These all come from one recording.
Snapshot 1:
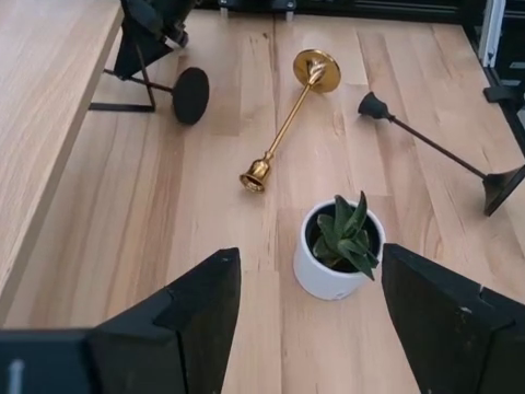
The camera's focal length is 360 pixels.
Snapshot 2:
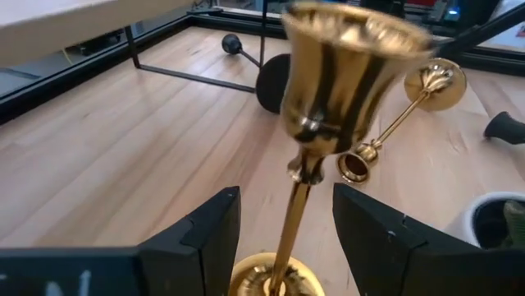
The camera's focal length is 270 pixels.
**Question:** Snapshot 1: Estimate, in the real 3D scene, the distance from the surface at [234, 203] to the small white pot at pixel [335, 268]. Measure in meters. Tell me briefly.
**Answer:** Approximately 0.145 meters.

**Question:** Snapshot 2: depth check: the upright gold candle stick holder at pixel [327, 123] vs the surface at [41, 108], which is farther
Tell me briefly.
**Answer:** the surface at [41, 108]

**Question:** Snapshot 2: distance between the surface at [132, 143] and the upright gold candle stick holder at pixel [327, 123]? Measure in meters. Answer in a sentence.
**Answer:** It's about 0.246 meters.

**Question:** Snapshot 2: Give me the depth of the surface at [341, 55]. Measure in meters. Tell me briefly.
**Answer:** Close to 0.055 meters.

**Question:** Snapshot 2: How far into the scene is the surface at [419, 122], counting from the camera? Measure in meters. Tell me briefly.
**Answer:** Close to 0.320 meters.

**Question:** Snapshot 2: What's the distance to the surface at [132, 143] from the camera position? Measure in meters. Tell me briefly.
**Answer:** Roughly 0.262 meters.

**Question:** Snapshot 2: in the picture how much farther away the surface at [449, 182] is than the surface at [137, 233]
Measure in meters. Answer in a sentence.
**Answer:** It's 0.057 meters farther away.

